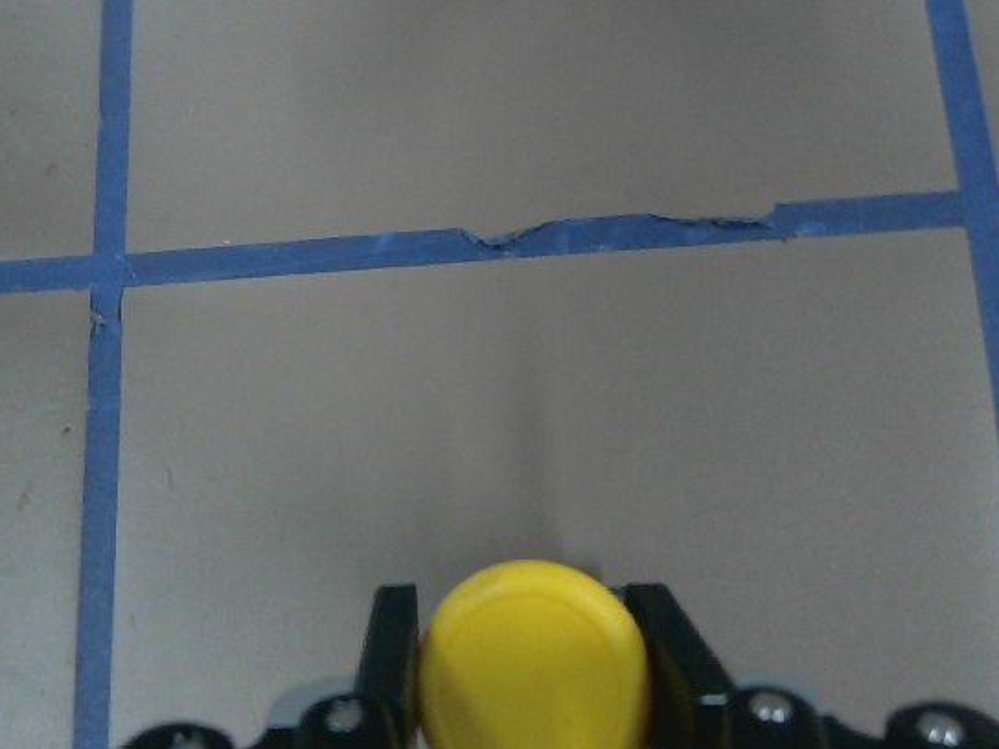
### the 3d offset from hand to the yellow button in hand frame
0.0 inches to the right / 0.0 inches down / 0.6 inches back.

